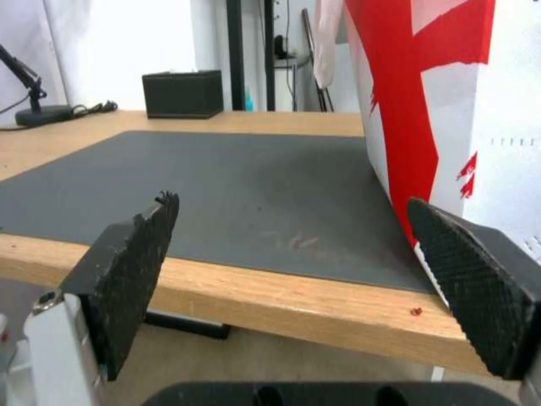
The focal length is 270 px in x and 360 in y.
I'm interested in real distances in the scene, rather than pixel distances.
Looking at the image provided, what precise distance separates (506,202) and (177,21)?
911mm

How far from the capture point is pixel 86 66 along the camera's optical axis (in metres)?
0.986

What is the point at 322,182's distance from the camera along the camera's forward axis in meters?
0.416

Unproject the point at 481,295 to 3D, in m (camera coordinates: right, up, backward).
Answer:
(0.064, -0.022, -0.083)

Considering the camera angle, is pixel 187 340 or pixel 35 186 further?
pixel 187 340

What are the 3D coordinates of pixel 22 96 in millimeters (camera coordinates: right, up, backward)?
(-947, 292, -1049)

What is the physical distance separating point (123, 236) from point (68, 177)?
489mm

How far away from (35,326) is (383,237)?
29.8 centimetres

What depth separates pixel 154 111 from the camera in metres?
0.829

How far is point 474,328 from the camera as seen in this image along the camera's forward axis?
8.6 centimetres

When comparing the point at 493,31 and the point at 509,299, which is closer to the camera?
the point at 509,299

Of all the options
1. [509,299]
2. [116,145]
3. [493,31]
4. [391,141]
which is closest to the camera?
[509,299]

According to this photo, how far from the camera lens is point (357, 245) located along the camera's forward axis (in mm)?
293

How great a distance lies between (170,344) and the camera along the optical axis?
124.3 cm

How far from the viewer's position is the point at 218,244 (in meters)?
0.303

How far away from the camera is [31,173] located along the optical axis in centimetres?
49.4

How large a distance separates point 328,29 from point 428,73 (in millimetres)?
101

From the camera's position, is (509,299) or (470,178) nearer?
(509,299)

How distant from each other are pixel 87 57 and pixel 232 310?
1.050 m

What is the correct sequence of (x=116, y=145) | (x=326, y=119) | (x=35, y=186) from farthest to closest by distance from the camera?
(x=326, y=119) > (x=116, y=145) > (x=35, y=186)

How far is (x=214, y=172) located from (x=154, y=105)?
47.7 cm

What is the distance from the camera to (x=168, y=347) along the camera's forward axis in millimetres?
1228

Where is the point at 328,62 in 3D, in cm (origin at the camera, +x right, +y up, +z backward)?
(6.0, 10.5, -28.4)
